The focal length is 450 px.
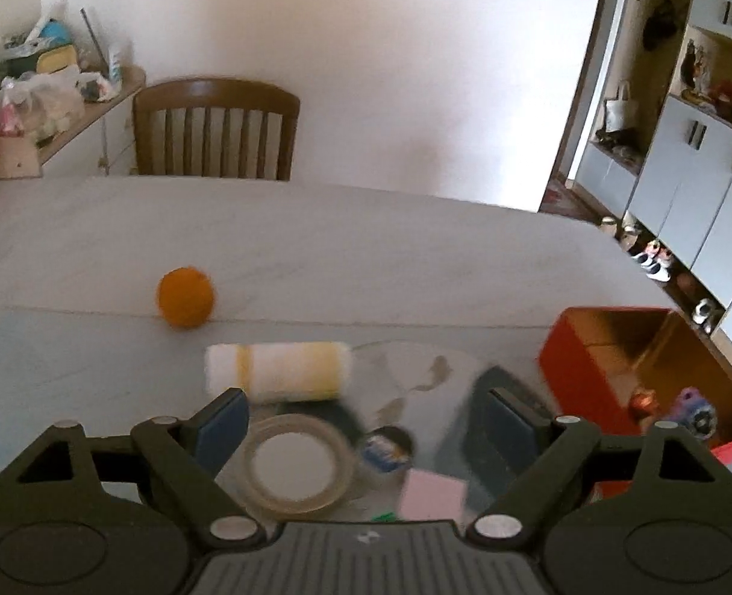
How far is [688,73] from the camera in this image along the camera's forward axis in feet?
6.12

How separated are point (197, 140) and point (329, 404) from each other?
1.02m

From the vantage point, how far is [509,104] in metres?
1.23

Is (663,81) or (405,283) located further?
(663,81)

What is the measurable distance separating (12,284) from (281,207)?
1.168 ft

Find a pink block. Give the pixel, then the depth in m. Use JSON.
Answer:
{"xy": [428, 495], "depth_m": 0.284}

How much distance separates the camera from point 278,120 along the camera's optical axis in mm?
1103

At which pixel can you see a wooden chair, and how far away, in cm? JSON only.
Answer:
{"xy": [217, 132], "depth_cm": 111.8}

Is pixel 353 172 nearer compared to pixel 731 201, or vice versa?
pixel 353 172

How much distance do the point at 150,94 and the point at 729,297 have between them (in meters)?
2.47

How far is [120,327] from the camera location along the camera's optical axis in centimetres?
37.3

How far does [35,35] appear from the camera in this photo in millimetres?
726

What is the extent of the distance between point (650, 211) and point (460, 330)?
2.45m

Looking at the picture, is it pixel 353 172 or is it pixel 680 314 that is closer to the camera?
pixel 680 314

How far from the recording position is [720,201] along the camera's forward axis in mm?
1700

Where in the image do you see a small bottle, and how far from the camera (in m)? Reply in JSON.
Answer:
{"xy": [384, 446], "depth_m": 0.306}

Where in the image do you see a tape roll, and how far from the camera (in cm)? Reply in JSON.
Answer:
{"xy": [293, 467], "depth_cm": 27.8}

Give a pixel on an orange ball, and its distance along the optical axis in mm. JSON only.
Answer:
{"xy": [185, 297], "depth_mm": 363}

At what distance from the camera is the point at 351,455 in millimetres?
287

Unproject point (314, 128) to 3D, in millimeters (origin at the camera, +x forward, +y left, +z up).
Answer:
(1205, 144, 474)

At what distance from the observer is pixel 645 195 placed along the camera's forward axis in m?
2.27

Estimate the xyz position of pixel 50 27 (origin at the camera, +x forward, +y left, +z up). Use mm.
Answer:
(774, 797, 673)
